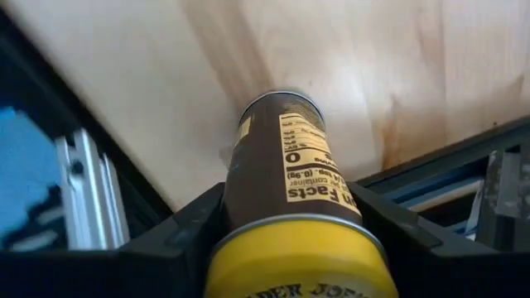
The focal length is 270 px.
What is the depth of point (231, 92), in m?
0.142
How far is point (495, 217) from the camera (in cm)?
13.5
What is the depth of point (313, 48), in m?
0.135
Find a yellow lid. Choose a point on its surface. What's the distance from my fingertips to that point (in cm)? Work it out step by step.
Where the fingertips would meet: pixel (288, 195), depth ≈ 10.9 cm
Yellow lid: pixel (304, 257), depth ≈ 5.4 cm
Ahead = object depth − fingertip depth = 5.4 − 10.9 = -5.5 cm
Right of the fingertips ≈ -0.2 cm
Down from the fingertips ≈ 0.3 cm
Total distance = √(ahead² + right² + down²) = √((-5.5)² + (-0.2)² + 0.3²) = 5.5 cm
